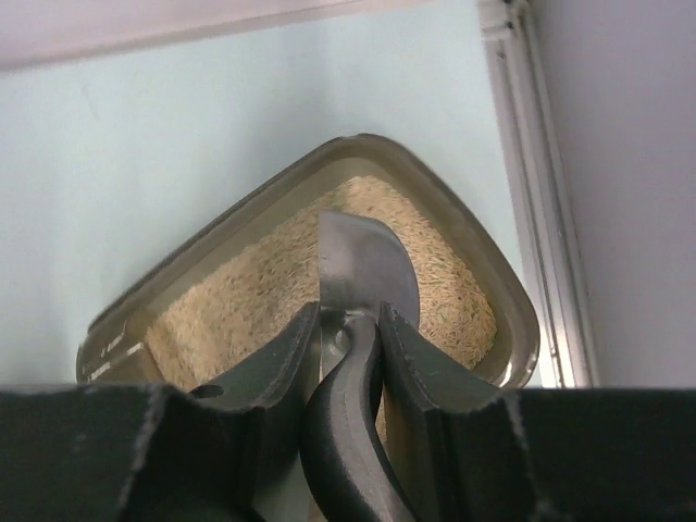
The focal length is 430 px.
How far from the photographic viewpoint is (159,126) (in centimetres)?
44.8

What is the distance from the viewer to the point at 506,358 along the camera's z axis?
34.0cm

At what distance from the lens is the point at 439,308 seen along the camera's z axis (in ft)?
1.299

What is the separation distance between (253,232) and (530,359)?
0.255 m

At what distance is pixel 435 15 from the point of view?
0.435 meters

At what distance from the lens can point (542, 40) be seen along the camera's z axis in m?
0.429

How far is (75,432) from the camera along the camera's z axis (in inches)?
1.27

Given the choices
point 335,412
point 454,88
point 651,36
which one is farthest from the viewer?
point 454,88

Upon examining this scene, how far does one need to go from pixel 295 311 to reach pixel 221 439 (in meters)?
0.362

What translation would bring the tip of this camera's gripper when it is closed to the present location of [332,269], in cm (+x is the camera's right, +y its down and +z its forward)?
(-0.6, -1.5, 0.7)

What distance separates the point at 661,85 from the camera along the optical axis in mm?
283

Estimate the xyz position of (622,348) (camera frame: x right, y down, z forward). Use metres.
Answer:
(0.240, 0.075, 0.374)

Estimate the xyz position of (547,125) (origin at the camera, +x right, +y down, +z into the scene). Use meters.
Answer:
(0.200, -0.143, 0.435)

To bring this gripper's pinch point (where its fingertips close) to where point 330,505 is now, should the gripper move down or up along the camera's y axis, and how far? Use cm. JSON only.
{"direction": "down", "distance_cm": 2.7}

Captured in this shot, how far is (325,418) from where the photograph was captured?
89 mm

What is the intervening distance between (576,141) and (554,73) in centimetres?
7.7

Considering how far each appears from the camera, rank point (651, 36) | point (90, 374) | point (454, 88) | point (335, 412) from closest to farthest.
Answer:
point (335, 412)
point (651, 36)
point (90, 374)
point (454, 88)

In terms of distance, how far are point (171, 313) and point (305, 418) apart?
0.365 meters

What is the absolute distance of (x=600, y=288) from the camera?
0.396 meters

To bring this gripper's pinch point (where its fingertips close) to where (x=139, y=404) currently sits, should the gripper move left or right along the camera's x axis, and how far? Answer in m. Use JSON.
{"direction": "left", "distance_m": 0.016}

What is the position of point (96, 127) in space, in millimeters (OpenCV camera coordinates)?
(-277, -147, 453)

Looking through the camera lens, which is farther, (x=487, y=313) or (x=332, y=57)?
(x=332, y=57)

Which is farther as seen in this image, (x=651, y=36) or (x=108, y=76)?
(x=108, y=76)

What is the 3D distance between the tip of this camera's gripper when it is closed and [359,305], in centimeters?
0.6

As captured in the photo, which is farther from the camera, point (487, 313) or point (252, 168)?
point (252, 168)

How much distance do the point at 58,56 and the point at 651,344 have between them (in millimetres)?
645

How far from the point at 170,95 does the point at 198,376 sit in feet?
0.968
